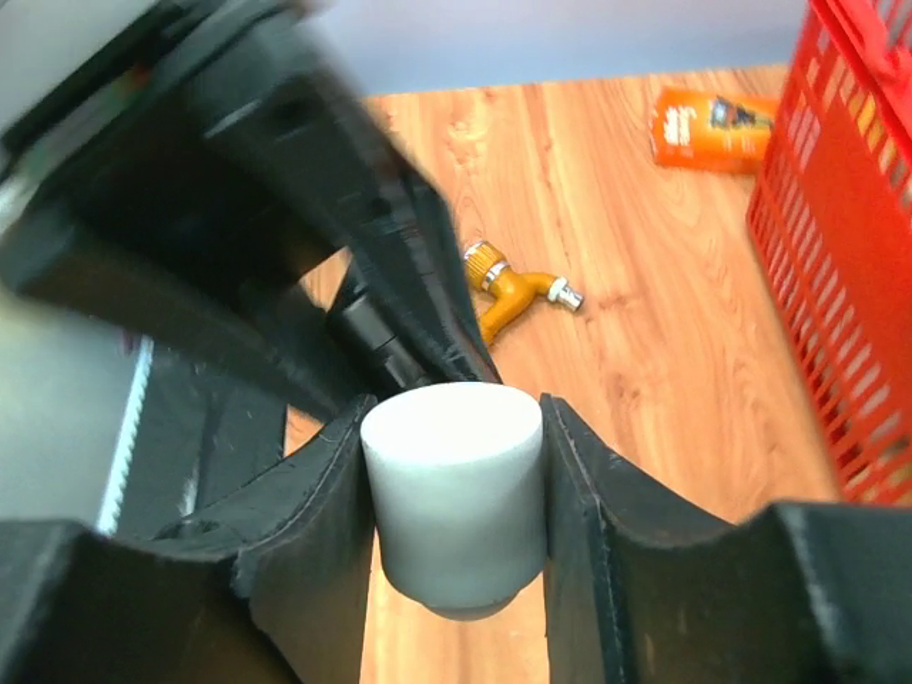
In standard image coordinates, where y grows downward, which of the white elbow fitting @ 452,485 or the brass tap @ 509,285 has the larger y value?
The white elbow fitting
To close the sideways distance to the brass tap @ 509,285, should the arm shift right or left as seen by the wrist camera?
Right
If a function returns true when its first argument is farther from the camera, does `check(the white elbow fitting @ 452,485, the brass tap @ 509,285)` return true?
No
